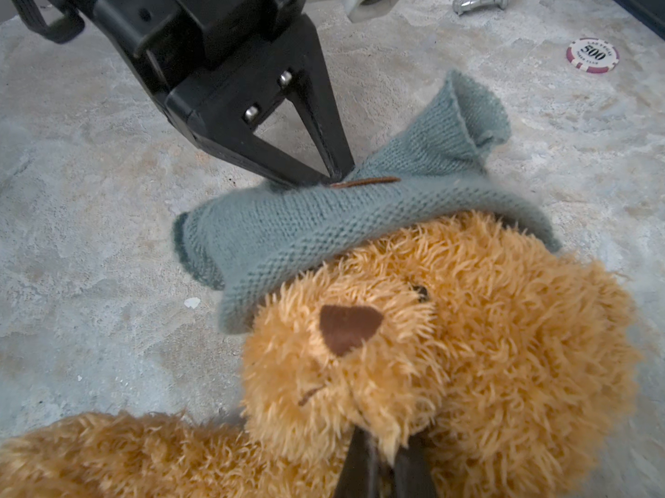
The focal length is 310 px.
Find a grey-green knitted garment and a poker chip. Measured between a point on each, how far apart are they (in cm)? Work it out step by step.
Grey-green knitted garment: pixel (265, 231), depth: about 10.4 cm
Poker chip: pixel (591, 53), depth: about 26.2 cm
Offset in the image plane: about 26.3 cm
Depth offset = 26.2 - 10.4 = 15.8 cm
Straight-line distance = sqrt(offset in the image plane^2 + depth offset^2) = sqrt(26.3^2 + 15.8^2) = 30.7 cm
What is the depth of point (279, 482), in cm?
9.9
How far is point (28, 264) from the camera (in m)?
0.208
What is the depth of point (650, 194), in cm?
20.5
